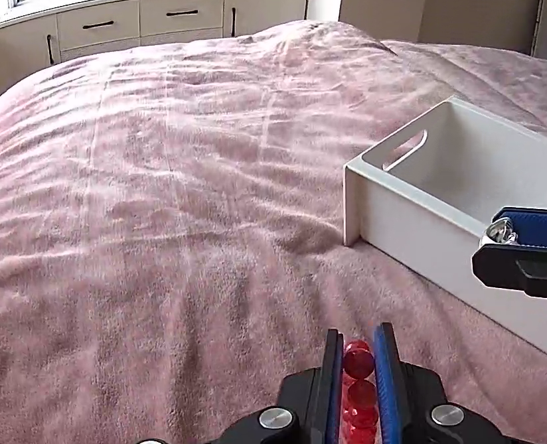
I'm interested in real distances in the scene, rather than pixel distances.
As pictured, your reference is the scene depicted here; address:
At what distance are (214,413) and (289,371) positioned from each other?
0.064 meters

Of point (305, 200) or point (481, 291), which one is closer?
point (481, 291)

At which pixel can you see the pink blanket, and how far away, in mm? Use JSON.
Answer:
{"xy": [147, 243], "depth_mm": 380}

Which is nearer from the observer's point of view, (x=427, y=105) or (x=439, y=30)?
(x=427, y=105)

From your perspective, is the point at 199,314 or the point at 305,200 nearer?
the point at 199,314

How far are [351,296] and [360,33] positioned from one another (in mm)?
656

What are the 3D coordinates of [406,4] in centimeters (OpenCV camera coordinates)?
(50.1, -89.3, 142.7)

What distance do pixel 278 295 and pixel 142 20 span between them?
61.63 inches

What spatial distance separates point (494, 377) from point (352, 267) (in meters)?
0.163

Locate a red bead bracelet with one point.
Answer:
[358,399]

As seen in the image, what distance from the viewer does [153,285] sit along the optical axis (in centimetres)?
34.4

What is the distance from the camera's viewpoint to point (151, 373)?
11.06 inches

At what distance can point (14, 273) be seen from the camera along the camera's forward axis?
0.336 meters

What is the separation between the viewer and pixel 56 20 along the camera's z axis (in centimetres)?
136.3

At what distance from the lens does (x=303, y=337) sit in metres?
0.312

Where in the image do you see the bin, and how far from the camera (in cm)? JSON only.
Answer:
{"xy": [413, 210], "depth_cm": 32.1}

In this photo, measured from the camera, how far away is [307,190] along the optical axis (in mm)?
449

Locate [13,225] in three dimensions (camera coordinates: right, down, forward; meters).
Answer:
(-0.293, 0.001, 0.388)

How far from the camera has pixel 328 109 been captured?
1.920 ft

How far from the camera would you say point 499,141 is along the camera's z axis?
38.4 centimetres
